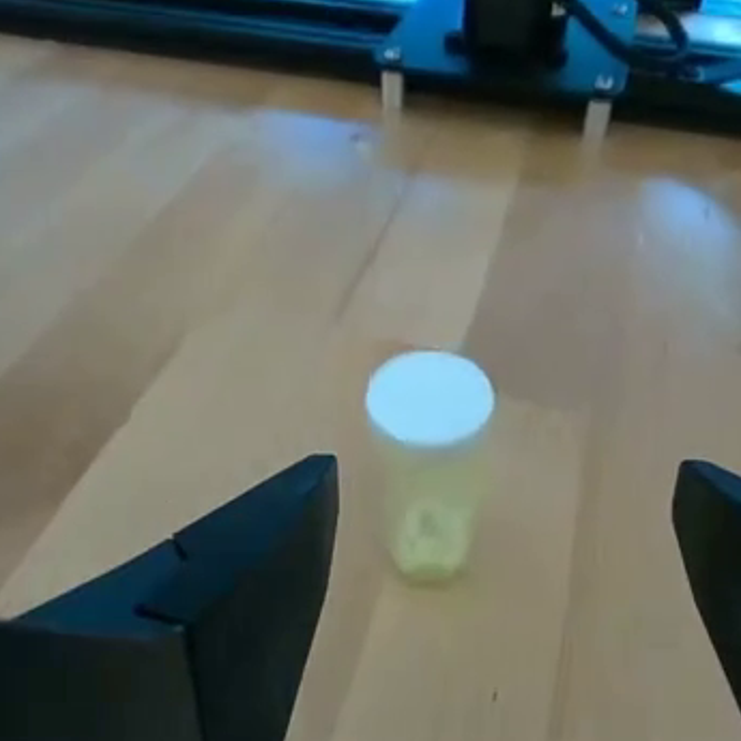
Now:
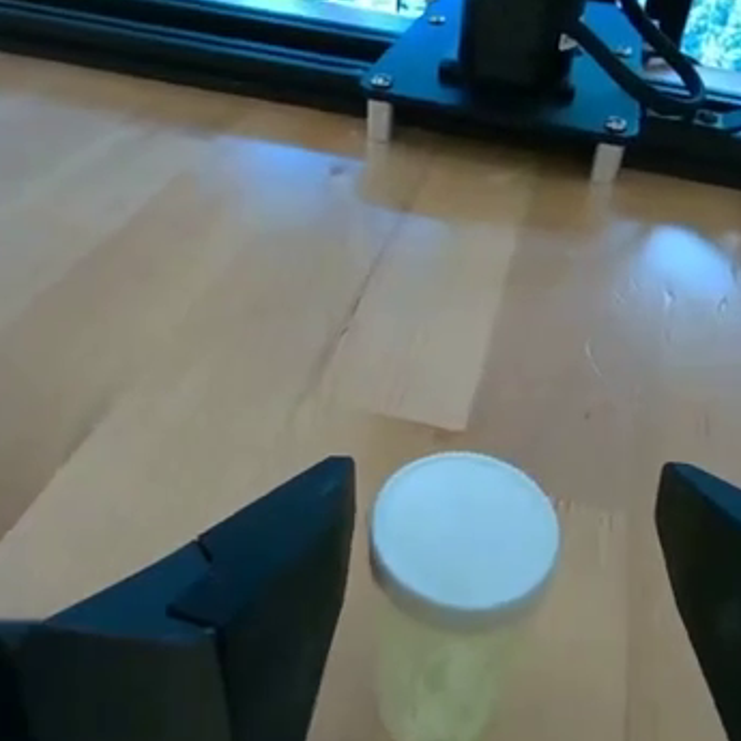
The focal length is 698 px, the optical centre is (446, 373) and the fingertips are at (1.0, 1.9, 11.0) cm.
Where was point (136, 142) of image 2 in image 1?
[183, 120]
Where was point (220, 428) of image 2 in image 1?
[267, 354]
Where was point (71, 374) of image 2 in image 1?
[148, 316]
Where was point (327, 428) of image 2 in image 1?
[350, 352]
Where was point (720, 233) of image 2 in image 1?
[699, 178]
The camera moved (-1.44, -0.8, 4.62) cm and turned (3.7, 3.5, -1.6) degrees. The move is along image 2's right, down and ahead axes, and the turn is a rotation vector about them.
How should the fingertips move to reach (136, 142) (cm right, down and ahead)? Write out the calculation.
Match in image 1: (183, 120)
Lens distortion: small
Corrected for the turn = (183, 120) rotated by (-3.7, -3.5, 1.6) degrees = (146, 157)
Shift in y = 157 - 142 = 15 px
Pixels from centre = 157 - 373 = -216 px
Depth = (focal length * move down - pixels from centre * move ahead) / shift = (698 * (-0.8) - (-216) * 4.62) / 15 = (-558.4 - (-997.92)) / 15 = 439.52 / 15 = 29.3 cm
Right of the camera: about -13.2 cm
Down from the camera: about -9.8 cm
From the fingertips = (right, down, depth) - fingertips = (-13.2, -9.8, 29.3) - (1.0, 1.9, 11.0) = (-14.2, -11.7, 18.3) cm
Between the fingers? no
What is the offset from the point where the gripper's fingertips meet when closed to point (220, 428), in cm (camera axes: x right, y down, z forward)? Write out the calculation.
Match in image 1: (267, 354)
Lens distortion: small
Corrected for the turn = (267, 354) rotated by (-3.7, -3.5, 1.6) degrees = (221, 393)
Shift in y = 393 - 428 = -35 px
Pixels from centre = 393 - 373 = 20 px
Depth = (focal length * move down - pixels from centre * move ahead) / shift = (698 * (-0.8) - 20 * 4.62) / (-35) = (-558.4 - 92.4) / (-35) = -650.8 / (-35) = 18.6 cm
Right of the camera = (x - centre x) * depth / focal length = (220 - 446) * 18.6 / 698 = -6.0 cm
Down from the camera = (y - centre y) * depth / focal length = (428 - 373) * 18.6 / 698 = 1.5 cm
From the fingertips = (right, down, depth) - fingertips = (-6.0, 1.5, 18.6) - (1.0, 1.9, 11.0) = (-7.0, -0.4, 7.6) cm
Between the fingers? no
